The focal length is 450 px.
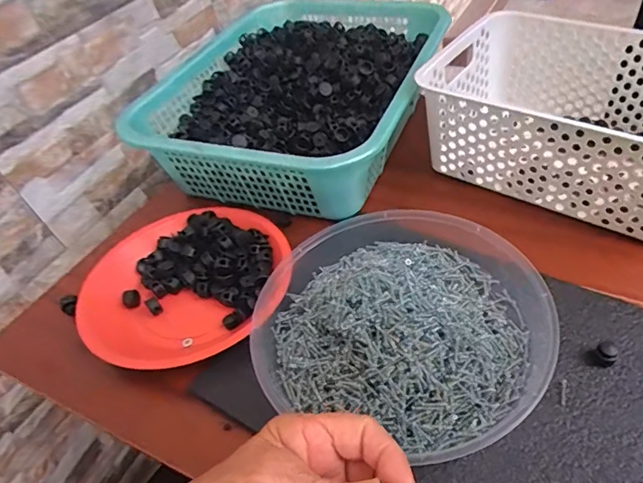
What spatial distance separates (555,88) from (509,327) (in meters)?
0.350

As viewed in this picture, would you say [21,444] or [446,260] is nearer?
[446,260]

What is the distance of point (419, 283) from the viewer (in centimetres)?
36.9

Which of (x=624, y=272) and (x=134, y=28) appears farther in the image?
(x=134, y=28)

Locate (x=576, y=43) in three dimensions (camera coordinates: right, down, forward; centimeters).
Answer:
(29.6, -22.6, 51.8)

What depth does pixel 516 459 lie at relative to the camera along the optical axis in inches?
11.44

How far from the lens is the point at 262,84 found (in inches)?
24.32

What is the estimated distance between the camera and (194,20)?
734 mm

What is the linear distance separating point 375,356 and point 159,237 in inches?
10.95

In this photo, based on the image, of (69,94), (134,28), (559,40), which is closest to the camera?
(559,40)

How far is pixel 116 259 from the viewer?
477 mm

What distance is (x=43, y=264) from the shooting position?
596 mm

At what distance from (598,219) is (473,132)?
0.151m

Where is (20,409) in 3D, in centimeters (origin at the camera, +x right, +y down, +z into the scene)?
(-37.8, 21.6, 60.4)

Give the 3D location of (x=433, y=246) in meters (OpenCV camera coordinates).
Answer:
(0.109, 0.006, 0.431)

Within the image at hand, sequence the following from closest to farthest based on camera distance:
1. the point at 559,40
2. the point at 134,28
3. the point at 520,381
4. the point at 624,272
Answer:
the point at 520,381, the point at 624,272, the point at 559,40, the point at 134,28

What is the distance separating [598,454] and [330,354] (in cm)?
20.4

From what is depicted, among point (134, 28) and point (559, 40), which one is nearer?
point (559, 40)

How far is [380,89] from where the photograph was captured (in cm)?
52.8

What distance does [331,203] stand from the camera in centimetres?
47.7

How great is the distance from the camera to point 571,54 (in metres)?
0.526

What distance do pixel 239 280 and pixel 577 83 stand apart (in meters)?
0.457

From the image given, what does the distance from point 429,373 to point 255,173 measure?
270mm
